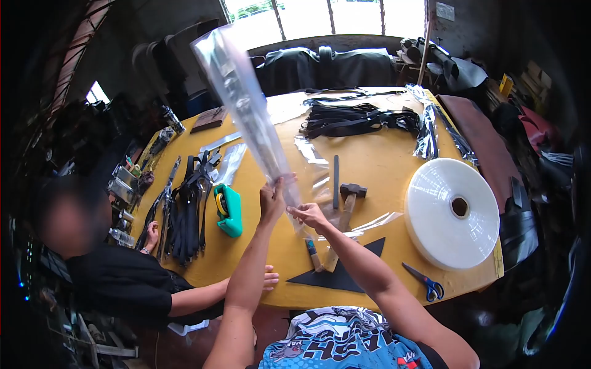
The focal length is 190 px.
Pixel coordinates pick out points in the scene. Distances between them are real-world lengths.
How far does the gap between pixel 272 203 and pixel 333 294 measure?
1.205 ft

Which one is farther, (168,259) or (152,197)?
(152,197)

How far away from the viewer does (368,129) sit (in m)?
0.881

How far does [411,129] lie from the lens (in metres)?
0.840

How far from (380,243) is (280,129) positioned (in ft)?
2.593

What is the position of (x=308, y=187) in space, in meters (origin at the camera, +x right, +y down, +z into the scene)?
(0.041, -0.009, 0.768)

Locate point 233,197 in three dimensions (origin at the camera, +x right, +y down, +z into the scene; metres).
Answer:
(-0.272, 0.034, 0.758)

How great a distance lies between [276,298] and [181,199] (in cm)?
71.1

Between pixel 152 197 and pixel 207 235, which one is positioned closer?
pixel 207 235

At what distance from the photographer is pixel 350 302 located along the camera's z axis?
1.656 feet

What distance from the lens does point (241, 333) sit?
24.5cm

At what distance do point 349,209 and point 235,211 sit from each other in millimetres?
445

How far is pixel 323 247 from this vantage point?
631mm

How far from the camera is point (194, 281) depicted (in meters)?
0.658

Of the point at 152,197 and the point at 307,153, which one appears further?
the point at 152,197

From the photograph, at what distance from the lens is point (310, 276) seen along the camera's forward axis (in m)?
0.590

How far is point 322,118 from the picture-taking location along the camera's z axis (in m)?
0.947

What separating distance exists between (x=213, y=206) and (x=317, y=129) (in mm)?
633

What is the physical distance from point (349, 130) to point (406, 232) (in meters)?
0.557

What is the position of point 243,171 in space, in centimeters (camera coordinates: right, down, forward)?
(-31.7, -10.1, 106.9)

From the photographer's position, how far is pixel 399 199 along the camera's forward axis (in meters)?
0.669
